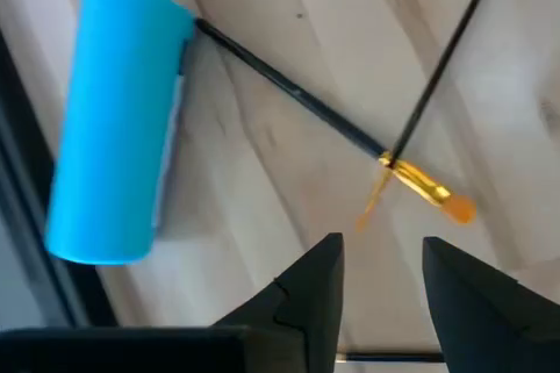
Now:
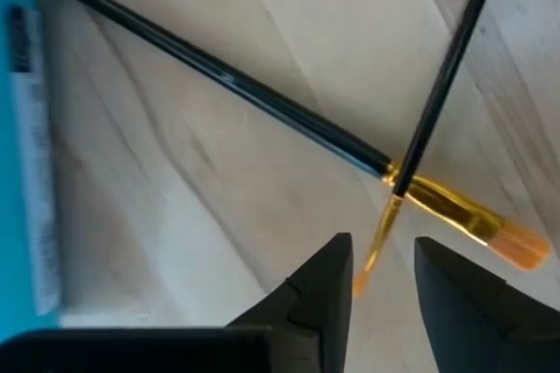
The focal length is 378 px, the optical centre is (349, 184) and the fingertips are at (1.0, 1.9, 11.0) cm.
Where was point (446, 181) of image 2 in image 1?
[418, 166]
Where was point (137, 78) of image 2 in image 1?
[238, 87]
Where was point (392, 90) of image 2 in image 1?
[391, 108]
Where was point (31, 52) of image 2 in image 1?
[184, 65]
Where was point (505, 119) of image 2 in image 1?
[457, 135]
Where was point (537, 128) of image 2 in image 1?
[473, 141]
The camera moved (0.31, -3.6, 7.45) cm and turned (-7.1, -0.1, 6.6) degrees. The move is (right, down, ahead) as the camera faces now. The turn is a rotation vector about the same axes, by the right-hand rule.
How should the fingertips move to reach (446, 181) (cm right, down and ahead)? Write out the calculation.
Same point in image 1: (418, 166)
Lens distortion: small
Corrected for the turn = (418, 166) rotated by (7.1, 0.1, -6.6) degrees = (414, 111)
Shift in y = 111 - 181 = -70 px
Pixels from centre = 111 - 184 = -73 px
Depth = (focal length * move down - pixels from centre * move ahead) / shift = (378 * (-3.6) - (-73) * 7.45) / (-70) = (-1360.8 - (-543.85)) / (-70) = -816.95 / (-70) = 11.7 cm
Right of the camera = (x - centre x) * depth / focal length = (446 - 349) * 11.7 / 378 = 3.0 cm
Down from the camera = (y - centre y) * depth / focal length = (181 - 184) * 11.7 / 378 = -0.1 cm
Offset = (right, down, depth) - fingertips = (3.0, -0.1, 11.7) - (1.0, 1.9, 11.0) = (2.0, -2.0, 0.7) cm
If I closed now, would that point be between the fingertips? maybe
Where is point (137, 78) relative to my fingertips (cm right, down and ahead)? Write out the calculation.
Same point in image 1: (238, 87)
Lens distortion: small
Corrected for the turn = (238, 87) rotated by (7.1, 0.1, -6.6) degrees = (221, 50)
Shift in x = 221 - 137 = 84 px
Pixels from centre = 221 - 349 = -128 px
Depth = (focal length * move right - pixels from centre * move ahead) / shift = (378 * 0.31 - (-128) * 7.45) / 84 = (117.18 - (-953.6)) / 84 = 1070.78 / 84 = 12.7 cm
Right of the camera = (x - centre x) * depth / focal length = (137 - 349) * 12.7 / 378 = -7.1 cm
Down from the camera = (y - centre y) * depth / focal length = (78 - 184) * 12.7 / 378 = -3.6 cm
Offset = (right, down, depth) - fingertips = (-7.1, -3.6, 12.7) - (1.0, 1.9, 11.0) = (-8.1, -5.5, 1.7) cm
If I closed now, would that point be between the fingertips? no
